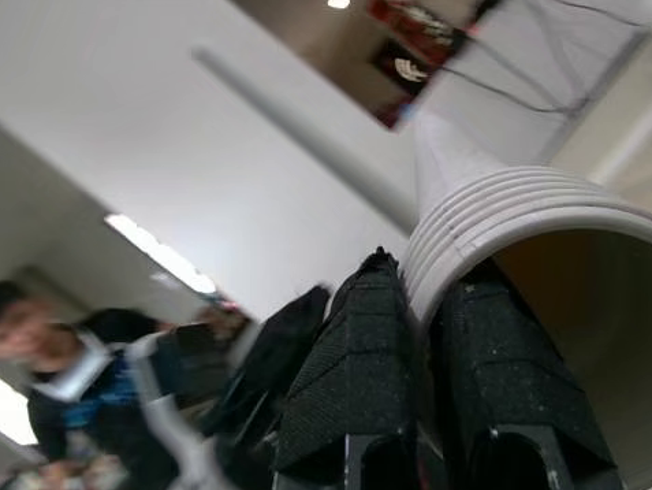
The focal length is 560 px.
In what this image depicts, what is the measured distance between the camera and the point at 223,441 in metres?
0.241

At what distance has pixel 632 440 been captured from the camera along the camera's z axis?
3.66 inches

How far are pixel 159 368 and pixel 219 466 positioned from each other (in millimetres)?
61

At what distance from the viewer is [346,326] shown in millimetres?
74

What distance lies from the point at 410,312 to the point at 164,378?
0.229 m

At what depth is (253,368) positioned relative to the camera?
0.223m

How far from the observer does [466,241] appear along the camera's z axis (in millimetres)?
79

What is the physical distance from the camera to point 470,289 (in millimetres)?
76

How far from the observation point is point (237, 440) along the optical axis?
0.775 feet

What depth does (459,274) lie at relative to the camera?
0.256 ft

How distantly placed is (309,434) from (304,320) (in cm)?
17.7

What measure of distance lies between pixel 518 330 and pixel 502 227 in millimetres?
16

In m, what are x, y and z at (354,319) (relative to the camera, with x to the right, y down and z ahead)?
(0.004, 0.010, 0.074)

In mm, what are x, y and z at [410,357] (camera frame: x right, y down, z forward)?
(10, 14, 68)

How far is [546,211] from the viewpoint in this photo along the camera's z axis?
0.077 meters

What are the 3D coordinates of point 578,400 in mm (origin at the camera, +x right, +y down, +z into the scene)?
(29, 18, 61)

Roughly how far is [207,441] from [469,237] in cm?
21.2
